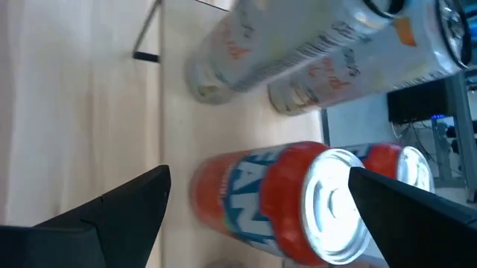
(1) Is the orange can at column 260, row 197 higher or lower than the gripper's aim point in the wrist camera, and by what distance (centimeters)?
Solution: 1.4 centimeters down.
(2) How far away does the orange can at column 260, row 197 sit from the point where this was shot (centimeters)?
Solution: ~11.5 centimeters.
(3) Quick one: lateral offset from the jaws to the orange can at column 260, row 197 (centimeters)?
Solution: 0.2 centimeters left.
